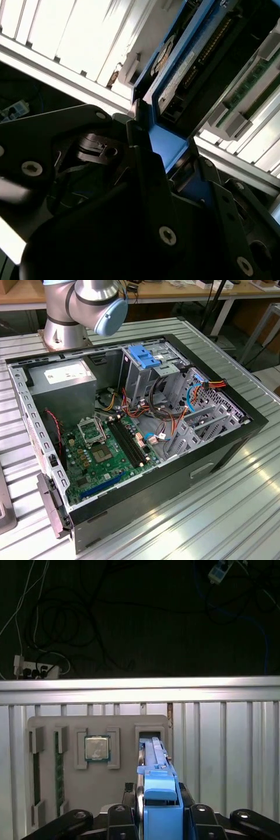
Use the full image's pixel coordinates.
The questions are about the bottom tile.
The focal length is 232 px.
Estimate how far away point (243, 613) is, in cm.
116.3
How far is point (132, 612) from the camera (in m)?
1.16
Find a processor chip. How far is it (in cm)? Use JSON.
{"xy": [97, 747], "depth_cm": 32.5}
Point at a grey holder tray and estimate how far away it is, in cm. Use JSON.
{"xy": [74, 726], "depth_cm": 33.5}
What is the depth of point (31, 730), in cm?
31.6
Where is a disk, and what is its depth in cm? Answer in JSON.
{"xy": [155, 761], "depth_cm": 17.0}
